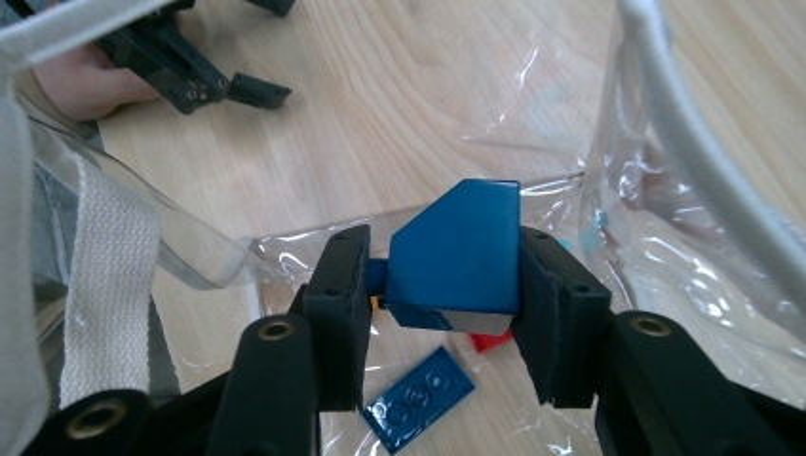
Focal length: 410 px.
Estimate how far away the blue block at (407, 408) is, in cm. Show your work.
Physical span ~ 6.4 cm
Endpoints: (376, 433), (459, 367)
Span in the image = sqrt((459 - 376)**2 + (433 - 367)**2) = 106 px
Distance = focal length * physical span / span in the image = 410 * 6.4 / 106 = 24.8 cm
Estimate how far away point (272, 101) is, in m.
0.290
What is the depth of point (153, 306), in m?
0.285
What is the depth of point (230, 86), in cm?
27.3
